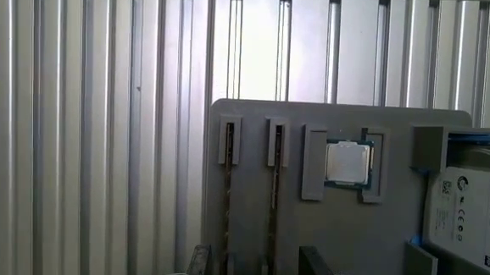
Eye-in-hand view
1. Starting from the small square silver processor chip, which way in the image do you go to reach the grey parts holder at 270,202: up or down?
a) down
b) up
a
2. Quick check: is the small square silver processor chip too wide for fingers that open to 4.6 centimeters?
a) No
b) Yes
a
3. which way does the small square silver processor chip need to move to get to the grey parts holder at 270,202? left or right?
a) left
b) right
a
